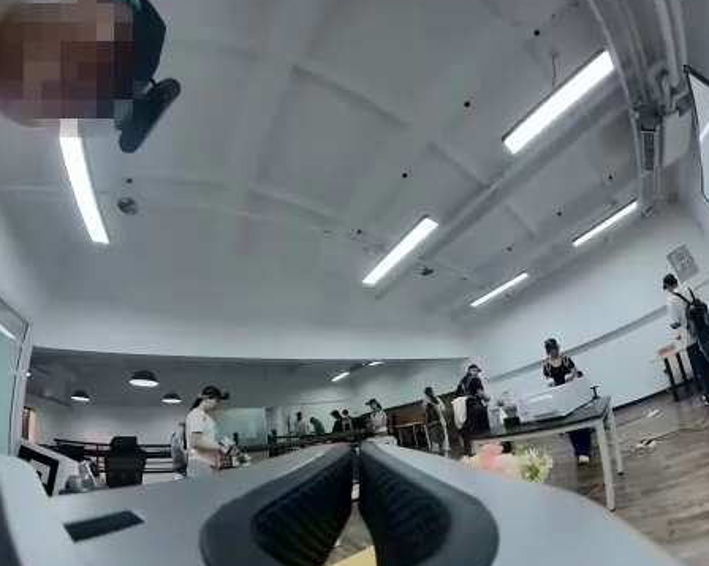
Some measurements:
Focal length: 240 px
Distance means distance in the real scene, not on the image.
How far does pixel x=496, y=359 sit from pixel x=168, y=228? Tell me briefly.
About 7.20m.
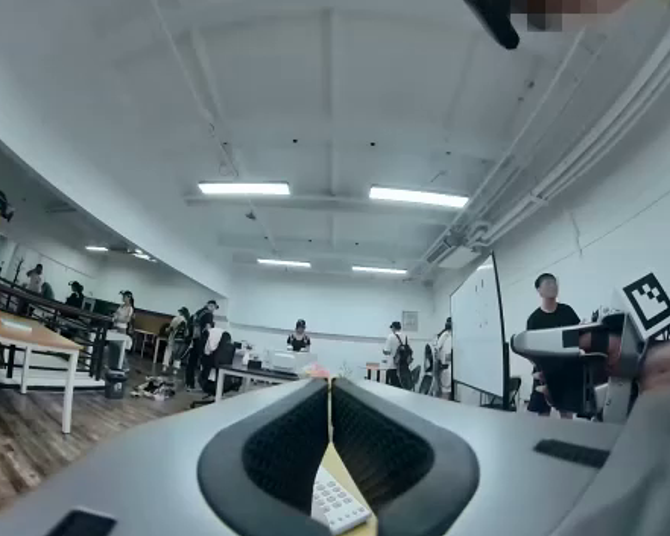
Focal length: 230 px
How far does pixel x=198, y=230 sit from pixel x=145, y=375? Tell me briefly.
About 3.35m.
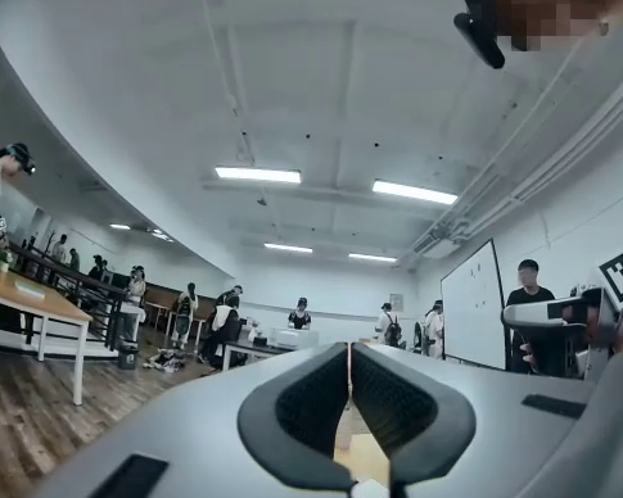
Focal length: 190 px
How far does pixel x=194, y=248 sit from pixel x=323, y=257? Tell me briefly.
About 3.53m.
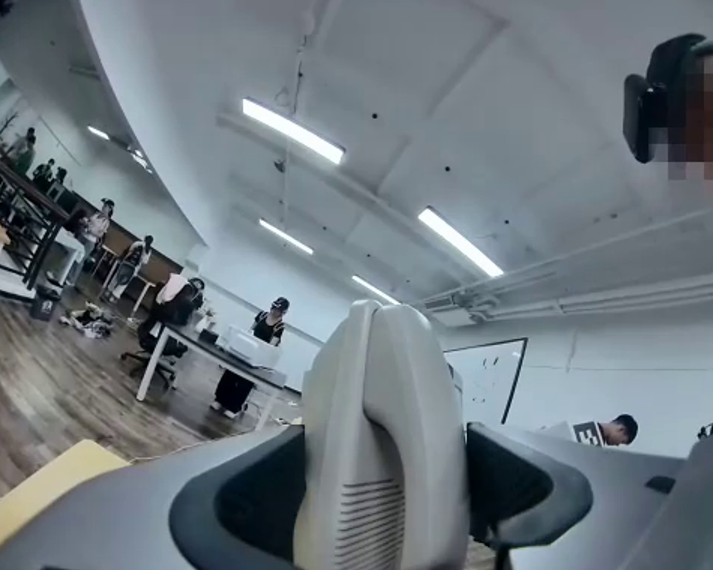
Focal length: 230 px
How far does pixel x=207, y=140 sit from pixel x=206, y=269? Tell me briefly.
About 3.20m.
